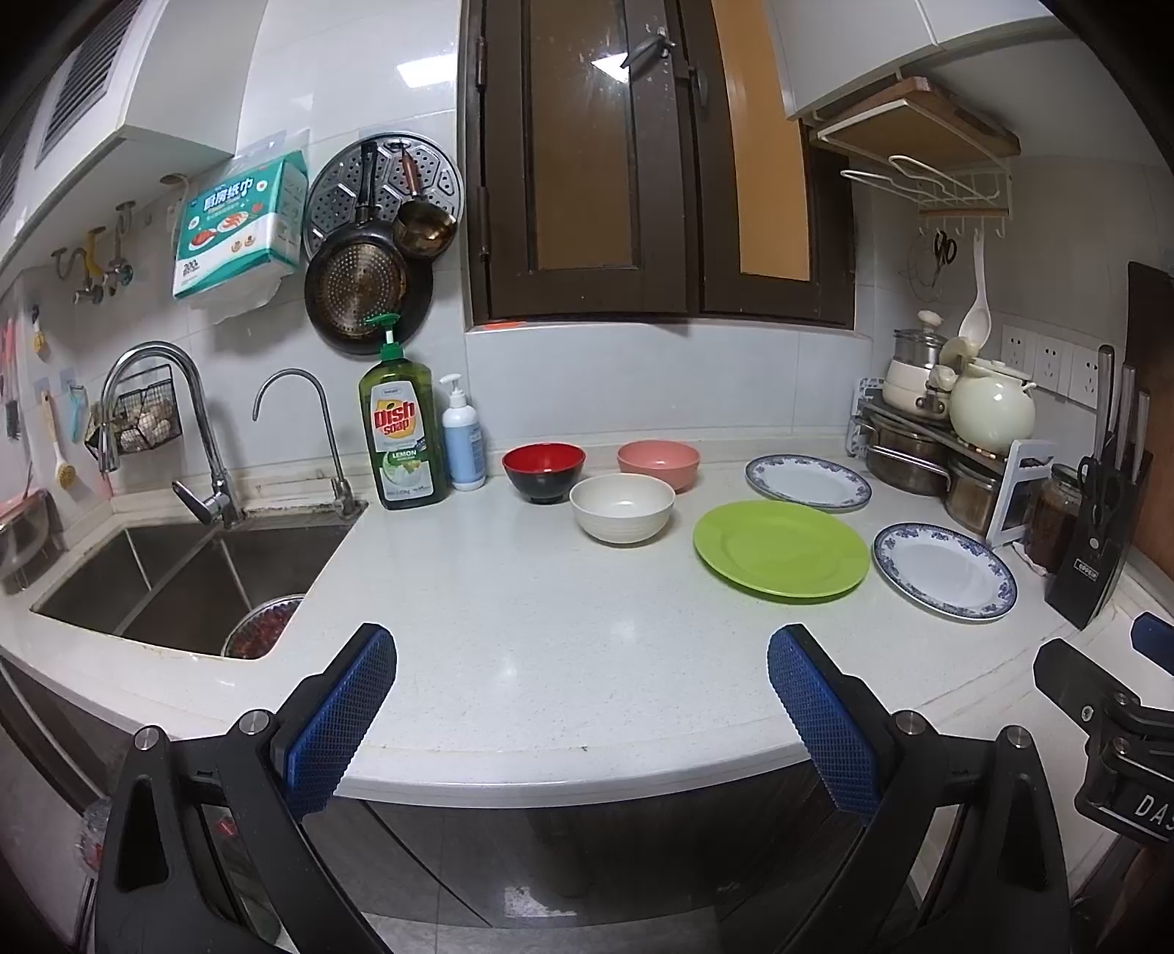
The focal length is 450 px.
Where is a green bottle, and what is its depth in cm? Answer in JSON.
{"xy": [405, 445], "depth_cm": 59.5}
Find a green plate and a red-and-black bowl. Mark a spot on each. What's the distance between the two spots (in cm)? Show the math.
Green plate: at (776, 548), depth ≈ 49.2 cm
Red-and-black bowl: at (552, 472), depth ≈ 58.1 cm
Offset in the image plane ≈ 28.2 cm
Depth offset = 58.1 − 49.2 = 8.9 cm
Total distance = √(offset in the image plane² + depth offset²) = √(28.2² + 8.9²) = 29.6 cm
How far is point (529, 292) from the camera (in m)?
0.669
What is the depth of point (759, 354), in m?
0.699
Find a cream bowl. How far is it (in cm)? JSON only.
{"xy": [642, 494], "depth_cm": 57.8}
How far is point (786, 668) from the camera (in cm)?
9.8
